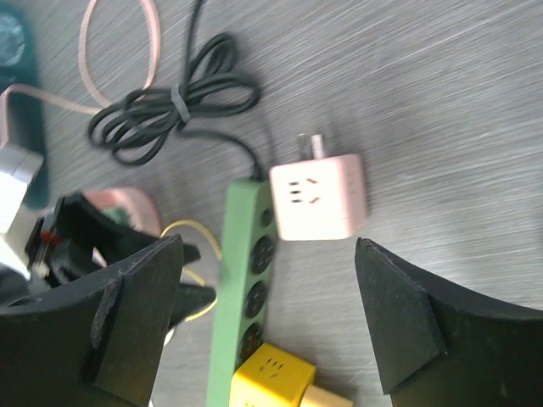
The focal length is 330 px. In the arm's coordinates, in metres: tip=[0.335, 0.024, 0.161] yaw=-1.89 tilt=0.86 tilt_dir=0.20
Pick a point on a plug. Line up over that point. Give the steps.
Plug: at (319, 194)
Spot straight below the gripper: (334, 211)
Gap right in the image ~ -0.011 m
Gap up in the image ~ 0.011 m
Image right, in the arm's axes = (cos(yaw), sin(yaw)) = (cos(-1.89), sin(-1.89)) = (-0.314, -0.949)
Image up, in the arm's axes = (-sin(yaw), cos(yaw)) = (0.949, -0.314)
Move = gap right * image right + gap up * image up = -0.011 * (-0.314, -0.949) + 0.011 * (0.949, -0.314) = (0.014, 0.007) m
New position = tip + move = (0.335, 0.024) + (0.014, 0.007) = (0.349, 0.031) m
Length of the move = sqrt(0.014**2 + 0.007**2) = 0.016 m
Already lined up (within 0.02 m)? 0.016 < 0.02, so yes
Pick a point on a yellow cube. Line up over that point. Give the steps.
Yellow cube: at (274, 377)
Spot straight below the gripper: (334, 211)
Gap right in the image ~ -0.058 m
Gap up in the image ~ -0.162 m
Image right, in the arm's axes = (cos(yaw), sin(yaw)) = (cos(-1.89), sin(-1.89)) = (-0.314, -0.949)
Image up, in the arm's axes = (-sin(yaw), cos(yaw)) = (0.949, -0.314)
Move = gap right * image right + gap up * image up = -0.058 * (-0.314, -0.949) + (-0.162) * (0.949, -0.314) = (-0.136, 0.106) m
New position = tip + move = (0.335, 0.024) + (-0.136, 0.106) = (0.199, 0.130) m
Length of the move = sqrt((-0.136)**2 + 0.106**2) = 0.172 m
Already lined up (within 0.02 m)? 0.172 >= 0.02, so no
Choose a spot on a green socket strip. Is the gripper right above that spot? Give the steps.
Green socket strip: at (249, 229)
Spot straight below the gripper: (334, 211)
Gap right in the image ~ -0.075 m
Gap up in the image ~ -0.024 m
Image right, in the arm's axes = (cos(yaw), sin(yaw)) = (cos(-1.89), sin(-1.89)) = (-0.314, -0.949)
Image up, in the arm's axes = (-sin(yaw), cos(yaw)) = (0.949, -0.314)
Move = gap right * image right + gap up * image up = -0.075 * (-0.314, -0.949) + (-0.024) * (0.949, -0.314) = (0.001, 0.079) m
New position = tip + move = (0.335, 0.024) + (0.001, 0.079) = (0.336, 0.103) m
Length of the move = sqrt(0.001**2 + 0.079**2) = 0.079 m
Lined up (within 0.02 m)? 0.079 >= 0.02, so no
